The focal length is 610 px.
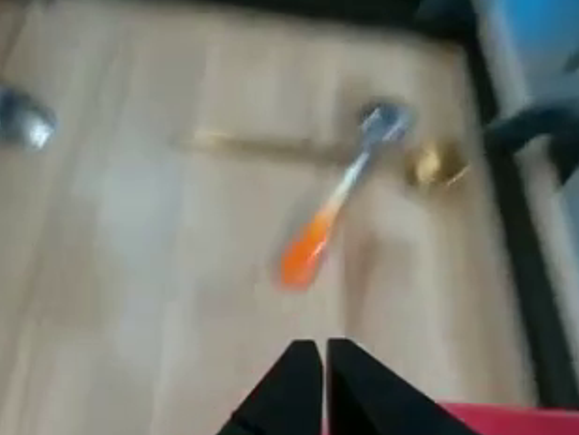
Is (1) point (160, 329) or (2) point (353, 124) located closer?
(1) point (160, 329)

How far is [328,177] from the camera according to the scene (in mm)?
372

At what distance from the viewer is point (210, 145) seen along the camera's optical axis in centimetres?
37.1

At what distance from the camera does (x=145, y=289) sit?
0.989 feet

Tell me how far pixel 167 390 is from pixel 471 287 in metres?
0.174

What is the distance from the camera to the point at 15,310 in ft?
0.926

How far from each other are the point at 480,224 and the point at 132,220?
0.203 m

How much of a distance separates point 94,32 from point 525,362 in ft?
1.118

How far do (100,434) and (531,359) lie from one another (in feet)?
0.712

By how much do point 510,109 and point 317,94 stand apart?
0.417ft

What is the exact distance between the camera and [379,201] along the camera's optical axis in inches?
14.43

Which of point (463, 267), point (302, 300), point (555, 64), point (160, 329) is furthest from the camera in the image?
point (555, 64)

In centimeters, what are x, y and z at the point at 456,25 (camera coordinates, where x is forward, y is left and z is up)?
(47.5, -12.6, 14.4)

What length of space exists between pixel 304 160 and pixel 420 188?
0.241ft

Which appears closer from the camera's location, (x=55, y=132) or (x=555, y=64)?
(x=55, y=132)

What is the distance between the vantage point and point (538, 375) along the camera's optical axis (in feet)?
1.013

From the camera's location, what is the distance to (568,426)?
0.226 meters

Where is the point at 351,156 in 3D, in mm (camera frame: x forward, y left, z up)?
(386, -38, 37)

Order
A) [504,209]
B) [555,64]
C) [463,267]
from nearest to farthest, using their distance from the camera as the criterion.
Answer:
[463,267], [504,209], [555,64]

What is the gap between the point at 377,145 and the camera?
396 millimetres

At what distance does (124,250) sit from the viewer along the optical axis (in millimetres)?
314

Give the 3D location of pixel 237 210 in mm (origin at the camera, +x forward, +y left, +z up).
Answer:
(343, 30, 3)
